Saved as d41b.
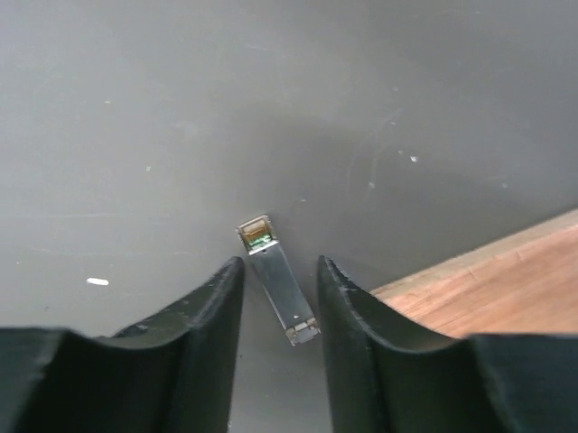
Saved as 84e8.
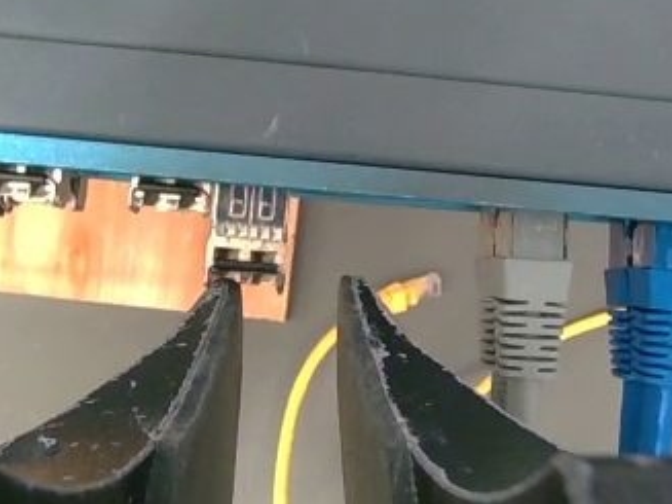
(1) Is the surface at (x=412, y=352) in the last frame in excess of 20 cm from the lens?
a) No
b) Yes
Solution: a)
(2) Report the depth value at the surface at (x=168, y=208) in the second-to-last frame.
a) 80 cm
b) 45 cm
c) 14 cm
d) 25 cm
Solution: c)
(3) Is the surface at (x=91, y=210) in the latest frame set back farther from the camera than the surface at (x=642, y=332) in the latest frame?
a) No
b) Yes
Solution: b)
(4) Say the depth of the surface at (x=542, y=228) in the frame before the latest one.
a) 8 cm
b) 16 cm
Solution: b)
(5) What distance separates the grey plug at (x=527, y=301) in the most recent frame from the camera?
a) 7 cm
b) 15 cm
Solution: b)
